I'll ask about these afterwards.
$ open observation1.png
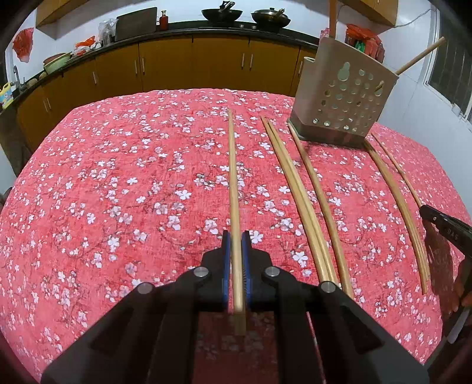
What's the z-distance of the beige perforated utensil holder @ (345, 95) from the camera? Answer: About 171 millimeters.
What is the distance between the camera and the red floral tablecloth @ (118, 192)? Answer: About 146 millimeters.
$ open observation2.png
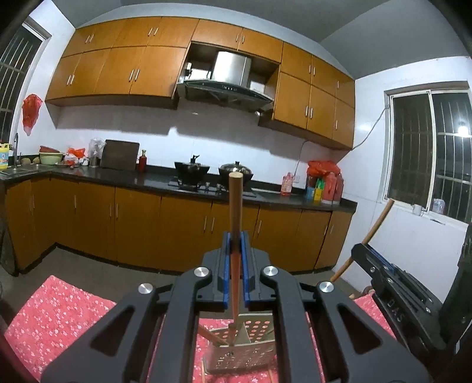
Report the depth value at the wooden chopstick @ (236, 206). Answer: I'd say 98 millimeters.
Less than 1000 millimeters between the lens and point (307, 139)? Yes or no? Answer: No
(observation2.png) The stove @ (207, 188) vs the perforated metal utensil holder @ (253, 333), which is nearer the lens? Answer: I'd say the perforated metal utensil holder.
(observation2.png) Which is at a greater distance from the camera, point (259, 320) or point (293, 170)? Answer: It's point (293, 170).
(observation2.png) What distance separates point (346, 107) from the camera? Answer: Roughly 1715 millimeters from the viewpoint.
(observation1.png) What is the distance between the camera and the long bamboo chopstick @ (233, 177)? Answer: About 160 millimeters.
